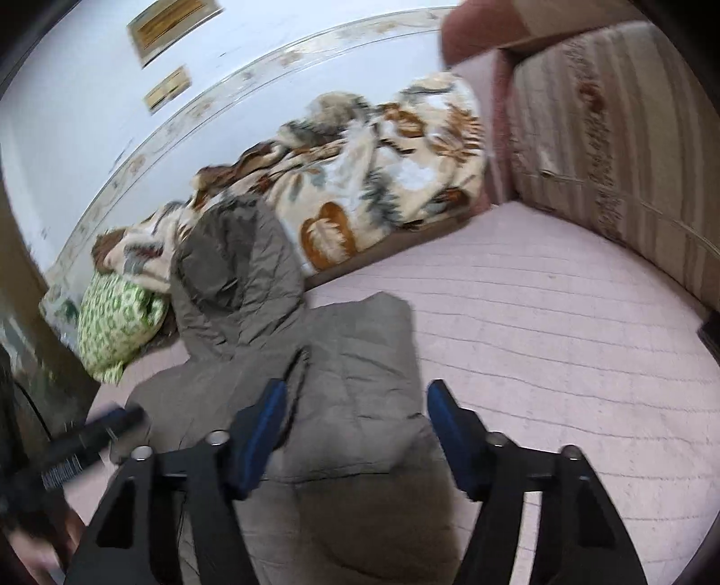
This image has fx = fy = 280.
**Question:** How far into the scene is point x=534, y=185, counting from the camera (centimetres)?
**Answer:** approx. 41.2 cm

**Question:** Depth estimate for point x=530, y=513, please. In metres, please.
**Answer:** approx. 0.126 m

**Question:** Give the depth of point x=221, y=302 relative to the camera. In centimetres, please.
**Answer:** approx. 49.3 cm

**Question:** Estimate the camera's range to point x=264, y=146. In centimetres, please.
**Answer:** approx. 53.9 cm

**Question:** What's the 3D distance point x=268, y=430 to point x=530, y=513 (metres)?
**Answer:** approx. 0.188 m

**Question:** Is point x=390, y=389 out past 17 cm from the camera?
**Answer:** yep

